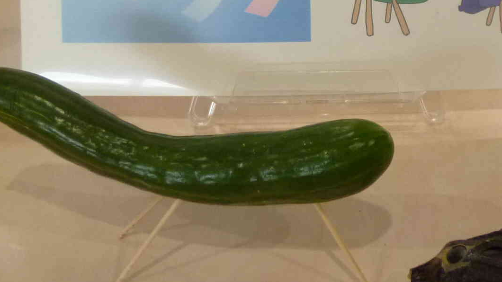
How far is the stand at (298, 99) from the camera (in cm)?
43.2
